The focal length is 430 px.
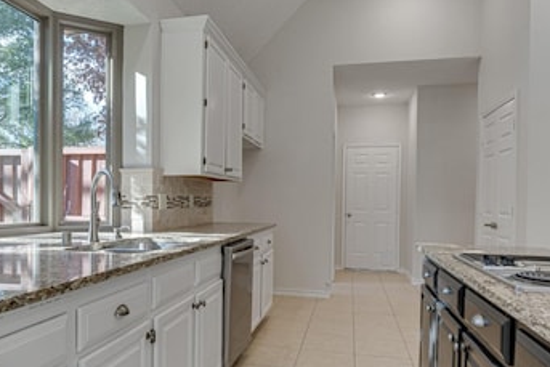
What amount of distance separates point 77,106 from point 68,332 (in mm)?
1928

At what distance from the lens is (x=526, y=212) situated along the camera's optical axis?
342 centimetres

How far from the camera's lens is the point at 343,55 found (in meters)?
4.89

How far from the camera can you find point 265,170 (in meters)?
5.00

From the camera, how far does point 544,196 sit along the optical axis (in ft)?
11.2

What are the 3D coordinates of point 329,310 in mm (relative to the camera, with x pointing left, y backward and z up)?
(-540, -4372, -1309)

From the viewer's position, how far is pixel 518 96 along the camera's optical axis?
365cm

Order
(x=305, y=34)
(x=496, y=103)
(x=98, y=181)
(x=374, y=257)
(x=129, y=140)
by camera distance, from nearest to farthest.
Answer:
(x=98, y=181)
(x=129, y=140)
(x=496, y=103)
(x=305, y=34)
(x=374, y=257)

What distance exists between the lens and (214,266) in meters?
2.35

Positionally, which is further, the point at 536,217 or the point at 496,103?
the point at 496,103

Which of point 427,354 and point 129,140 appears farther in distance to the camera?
point 129,140

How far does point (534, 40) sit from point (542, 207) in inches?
49.9

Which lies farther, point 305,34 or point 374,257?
point 374,257

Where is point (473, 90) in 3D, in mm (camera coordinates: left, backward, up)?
(-2603, -5993, 1207)

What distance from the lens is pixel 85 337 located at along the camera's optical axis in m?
1.19

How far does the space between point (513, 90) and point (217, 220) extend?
2.90 m

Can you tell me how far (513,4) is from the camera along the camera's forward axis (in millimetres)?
3814

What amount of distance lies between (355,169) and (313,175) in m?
2.37

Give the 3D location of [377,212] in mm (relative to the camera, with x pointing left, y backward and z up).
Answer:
(-1616, -7026, -490)

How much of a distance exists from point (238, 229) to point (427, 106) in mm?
3884

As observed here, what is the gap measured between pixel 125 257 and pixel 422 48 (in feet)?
13.4

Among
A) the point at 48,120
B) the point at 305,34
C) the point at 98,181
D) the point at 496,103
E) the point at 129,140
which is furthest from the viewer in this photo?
the point at 305,34

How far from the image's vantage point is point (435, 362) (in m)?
2.04
